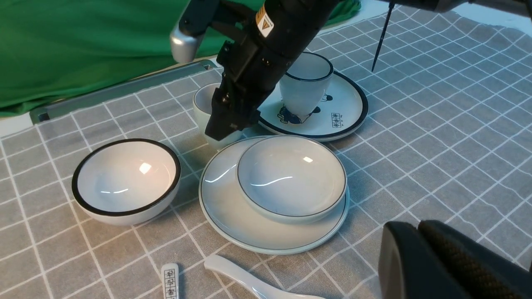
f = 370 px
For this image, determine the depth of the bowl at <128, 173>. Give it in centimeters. It's 45 centimeters away.
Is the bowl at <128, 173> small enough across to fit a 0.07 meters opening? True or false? false
